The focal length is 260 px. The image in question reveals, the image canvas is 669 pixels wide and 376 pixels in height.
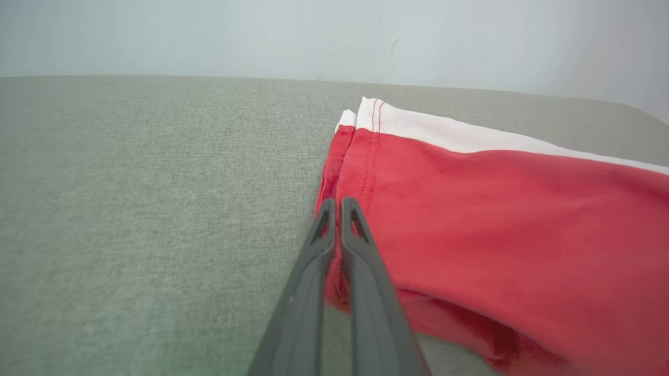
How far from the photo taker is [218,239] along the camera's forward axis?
0.13 meters

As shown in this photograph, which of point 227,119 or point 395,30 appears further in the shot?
point 395,30

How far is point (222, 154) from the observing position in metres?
0.17

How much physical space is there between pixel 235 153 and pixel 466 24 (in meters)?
0.47

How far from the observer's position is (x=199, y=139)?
174 mm

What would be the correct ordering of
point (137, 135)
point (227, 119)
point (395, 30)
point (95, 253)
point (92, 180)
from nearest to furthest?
point (95, 253) → point (92, 180) → point (137, 135) → point (227, 119) → point (395, 30)

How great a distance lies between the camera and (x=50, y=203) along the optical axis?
0.408ft

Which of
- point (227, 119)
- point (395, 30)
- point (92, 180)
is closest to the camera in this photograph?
point (92, 180)

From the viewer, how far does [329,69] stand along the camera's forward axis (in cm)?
44.2

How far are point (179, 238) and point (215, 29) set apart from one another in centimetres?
38.9

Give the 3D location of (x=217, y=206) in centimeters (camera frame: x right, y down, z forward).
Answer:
(-6.4, 0.3, 14.0)

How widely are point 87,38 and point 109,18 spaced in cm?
4.9

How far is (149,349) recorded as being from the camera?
0.310ft

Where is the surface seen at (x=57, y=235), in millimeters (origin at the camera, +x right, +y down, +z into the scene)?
(-133, 17, 115)

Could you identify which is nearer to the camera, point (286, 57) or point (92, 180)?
point (92, 180)

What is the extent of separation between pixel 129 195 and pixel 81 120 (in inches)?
3.57

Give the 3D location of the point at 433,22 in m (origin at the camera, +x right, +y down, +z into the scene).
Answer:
(0.167, -0.299, 0.411)

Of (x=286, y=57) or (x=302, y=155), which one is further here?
(x=286, y=57)

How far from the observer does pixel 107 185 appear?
137mm

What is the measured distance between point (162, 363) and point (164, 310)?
2.0 cm

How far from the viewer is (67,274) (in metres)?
0.10

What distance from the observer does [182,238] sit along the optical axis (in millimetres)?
124

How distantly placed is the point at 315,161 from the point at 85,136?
15.4 cm
